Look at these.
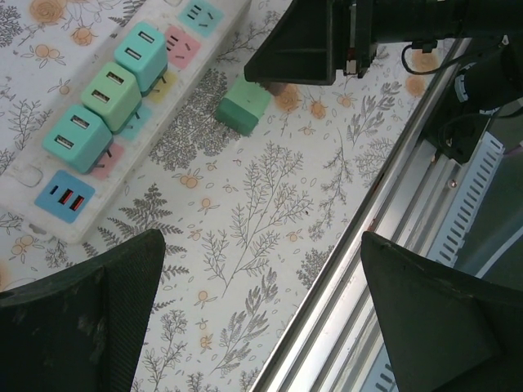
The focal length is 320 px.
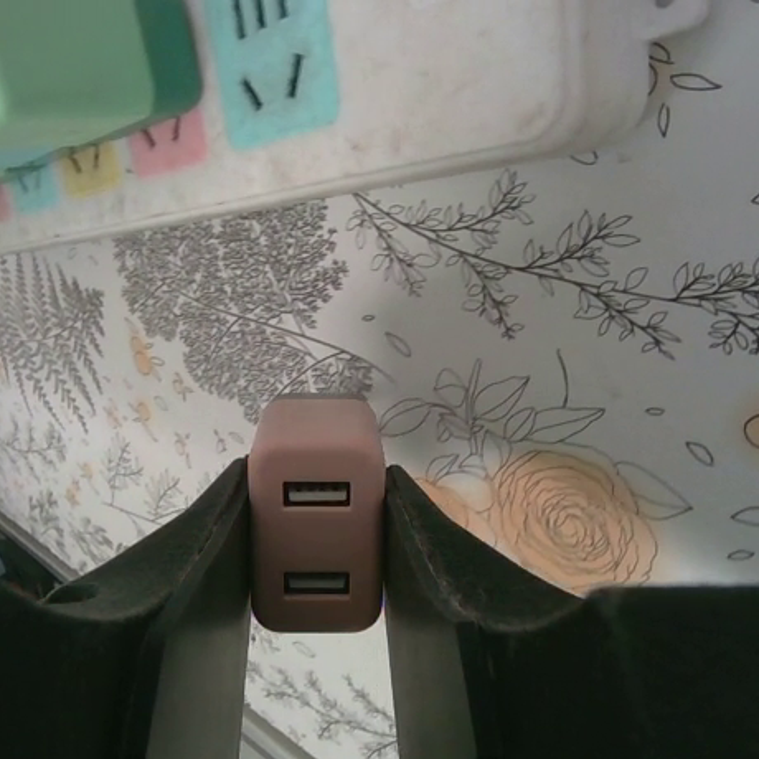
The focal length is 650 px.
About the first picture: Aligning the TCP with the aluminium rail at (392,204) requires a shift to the right.
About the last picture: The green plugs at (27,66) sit 99 millimeters from the gripper's fingertips.
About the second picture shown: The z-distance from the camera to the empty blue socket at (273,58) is 125 millimeters.
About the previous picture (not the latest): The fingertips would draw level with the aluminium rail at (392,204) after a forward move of 152 millimeters.
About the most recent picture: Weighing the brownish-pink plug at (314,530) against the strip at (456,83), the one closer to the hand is the brownish-pink plug.
